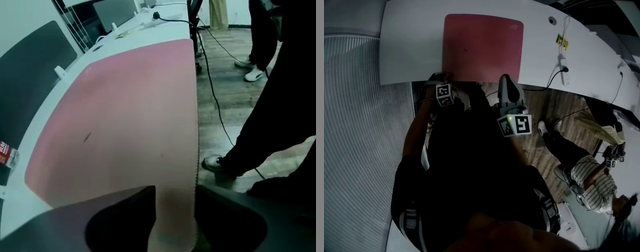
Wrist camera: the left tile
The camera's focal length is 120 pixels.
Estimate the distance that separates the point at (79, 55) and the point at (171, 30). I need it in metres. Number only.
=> 0.752
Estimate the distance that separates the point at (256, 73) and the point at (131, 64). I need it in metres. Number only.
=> 1.499
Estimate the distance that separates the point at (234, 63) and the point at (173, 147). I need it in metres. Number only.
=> 1.767
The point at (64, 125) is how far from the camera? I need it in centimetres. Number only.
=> 24.8
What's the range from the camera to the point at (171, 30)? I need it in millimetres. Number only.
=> 400
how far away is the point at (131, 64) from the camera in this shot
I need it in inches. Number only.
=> 11.8
